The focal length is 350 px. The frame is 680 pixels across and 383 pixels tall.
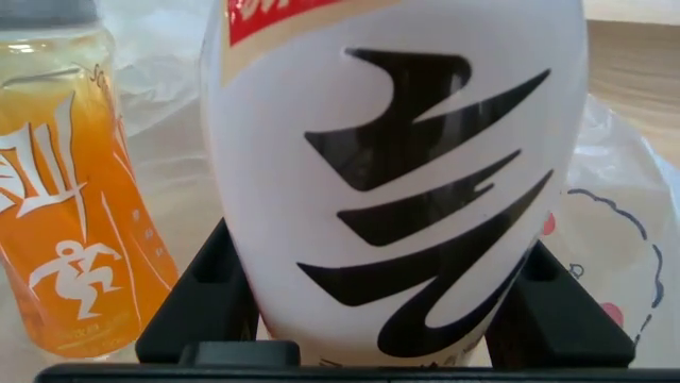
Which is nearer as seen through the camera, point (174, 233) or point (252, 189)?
point (252, 189)

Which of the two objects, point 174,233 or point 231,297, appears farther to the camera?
point 174,233

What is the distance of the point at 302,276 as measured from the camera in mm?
65

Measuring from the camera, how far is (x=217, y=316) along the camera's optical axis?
72 mm

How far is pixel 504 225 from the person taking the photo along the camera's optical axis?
6.0 centimetres

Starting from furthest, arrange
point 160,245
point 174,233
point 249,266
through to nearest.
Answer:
point 174,233, point 160,245, point 249,266

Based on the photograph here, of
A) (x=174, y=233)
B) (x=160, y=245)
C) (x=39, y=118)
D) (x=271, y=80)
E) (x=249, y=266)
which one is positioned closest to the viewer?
(x=271, y=80)

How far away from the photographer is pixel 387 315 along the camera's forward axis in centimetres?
6.7

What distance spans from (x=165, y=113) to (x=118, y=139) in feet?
0.177

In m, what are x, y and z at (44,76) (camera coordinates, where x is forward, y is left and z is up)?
(0.113, 0.096, 0.038)

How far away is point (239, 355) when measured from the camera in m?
0.061

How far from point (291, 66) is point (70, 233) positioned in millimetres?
137

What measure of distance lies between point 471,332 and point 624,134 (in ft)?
0.298

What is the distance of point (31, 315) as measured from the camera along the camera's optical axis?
151mm

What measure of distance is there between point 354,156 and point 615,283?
97mm

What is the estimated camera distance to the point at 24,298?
0.146m

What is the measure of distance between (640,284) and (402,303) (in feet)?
0.249

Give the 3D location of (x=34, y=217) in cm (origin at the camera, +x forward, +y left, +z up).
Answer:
(12.9, 11.2, -0.9)

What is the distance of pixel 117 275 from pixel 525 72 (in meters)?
0.174

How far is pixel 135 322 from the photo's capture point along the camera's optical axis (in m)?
0.171

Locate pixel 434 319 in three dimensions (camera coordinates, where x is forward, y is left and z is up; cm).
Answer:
(6.9, -1.9, -2.5)

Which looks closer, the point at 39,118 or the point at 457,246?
the point at 457,246

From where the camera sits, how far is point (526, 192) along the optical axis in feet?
0.190
